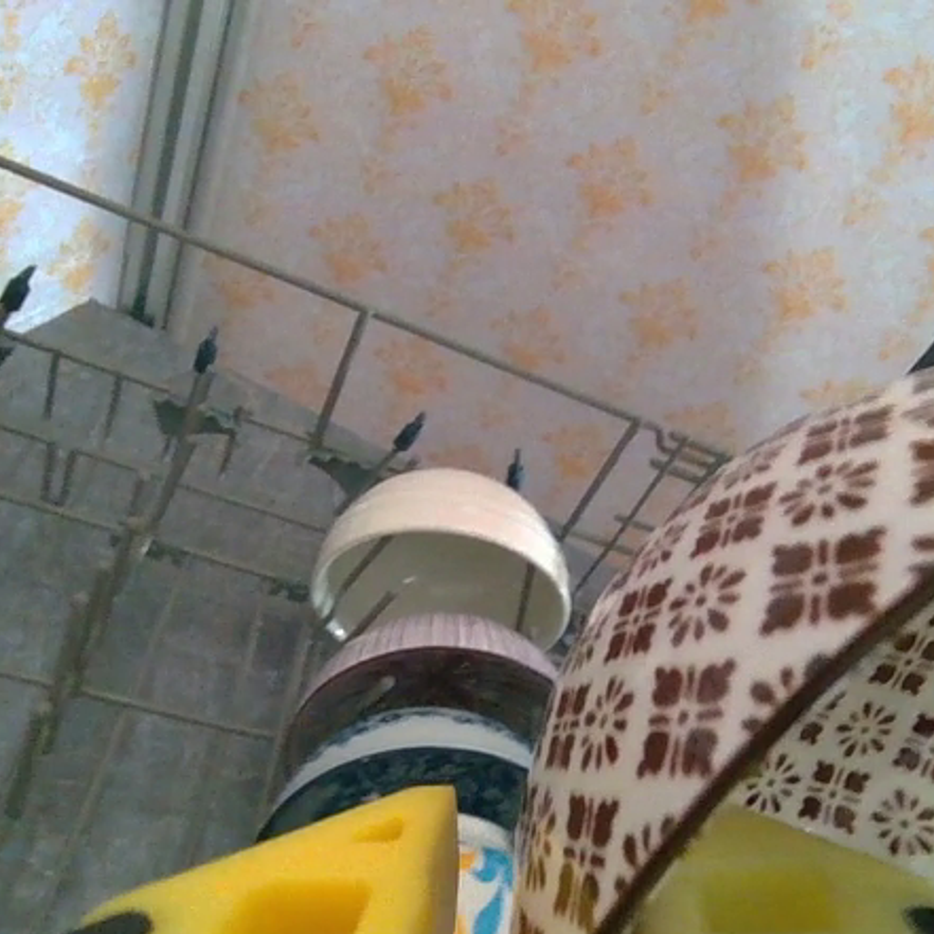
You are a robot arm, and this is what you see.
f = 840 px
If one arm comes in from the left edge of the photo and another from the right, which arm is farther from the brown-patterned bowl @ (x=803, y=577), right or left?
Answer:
left
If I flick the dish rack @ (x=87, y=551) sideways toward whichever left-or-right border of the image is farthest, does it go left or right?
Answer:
right
